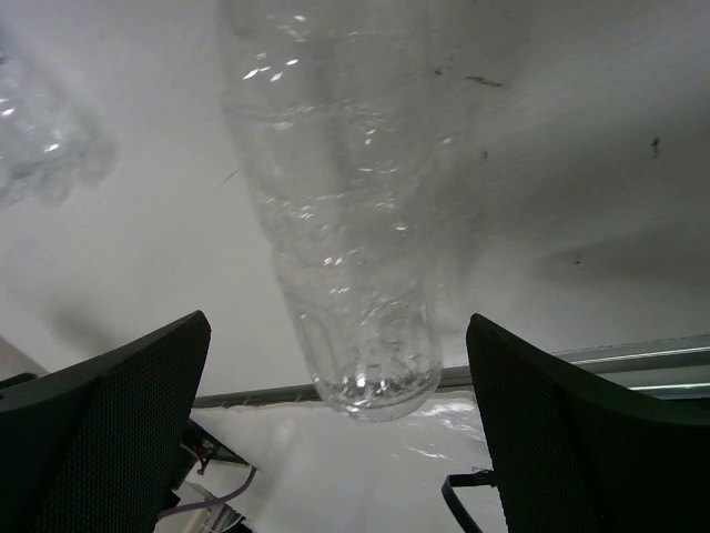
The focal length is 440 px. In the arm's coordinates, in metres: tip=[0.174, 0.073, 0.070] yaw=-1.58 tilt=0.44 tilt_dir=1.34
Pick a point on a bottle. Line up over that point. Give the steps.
Bottle: at (326, 102)
Spot straight below the gripper: (401, 218)
Gap right in the image ≈ -0.034 m
Gap up in the image ≈ 0.045 m
Image right, in the arm's axes = (cos(yaw), sin(yaw)) = (cos(-1.58), sin(-1.58)) = (-0.009, -1.000)
Image up, in the arm's axes = (-sin(yaw), cos(yaw)) = (1.000, -0.009)
Move = gap right × image right + gap up × image up = -0.034 × (-0.009, -1.000) + 0.045 × (1.000, -0.009) = (0.045, 0.034) m
Target = tip + move = (0.174, 0.073) + (0.045, 0.034) = (0.219, 0.107) m
Length of the move = √(0.045² + 0.034²) = 0.056 m
Lined up to begin with (within 0.02 m)? 0.056 ≥ 0.02, so no
